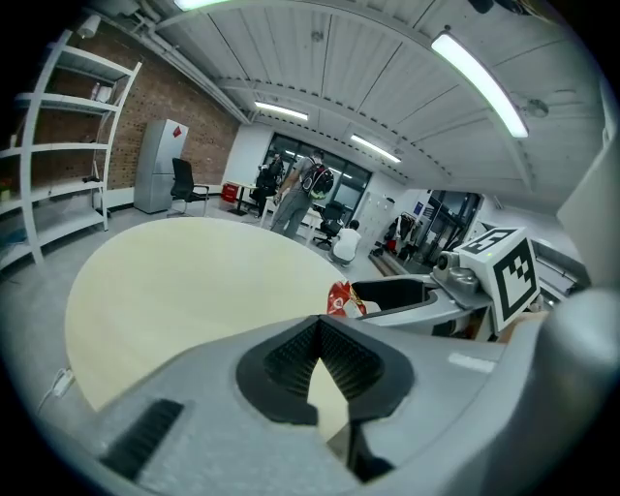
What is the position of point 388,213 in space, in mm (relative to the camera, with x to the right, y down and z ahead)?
(2344, -1031, 4262)

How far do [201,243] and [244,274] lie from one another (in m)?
0.237

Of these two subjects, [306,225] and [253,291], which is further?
[306,225]

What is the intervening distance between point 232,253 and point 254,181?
4.652m

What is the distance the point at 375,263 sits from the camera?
12.404 ft

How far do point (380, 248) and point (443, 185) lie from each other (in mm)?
2636

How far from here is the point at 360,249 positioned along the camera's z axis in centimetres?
459.3

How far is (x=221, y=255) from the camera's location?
0.488 metres

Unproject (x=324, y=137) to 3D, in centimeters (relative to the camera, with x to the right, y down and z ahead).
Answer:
(29.6, -332.7, 384.7)

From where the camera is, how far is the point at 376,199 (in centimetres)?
413.1

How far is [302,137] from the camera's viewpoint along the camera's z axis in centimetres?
387.9

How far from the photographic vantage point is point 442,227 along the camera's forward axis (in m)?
4.894

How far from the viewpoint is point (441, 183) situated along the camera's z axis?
112.76 inches

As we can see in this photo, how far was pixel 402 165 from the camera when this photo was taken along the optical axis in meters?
3.435

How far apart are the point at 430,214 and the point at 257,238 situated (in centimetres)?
637.2

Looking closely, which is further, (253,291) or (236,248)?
(236,248)

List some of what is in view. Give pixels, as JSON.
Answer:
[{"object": "red snack bag", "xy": [338, 300]}]

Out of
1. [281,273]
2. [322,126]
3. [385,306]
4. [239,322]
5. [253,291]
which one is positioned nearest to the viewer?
[385,306]
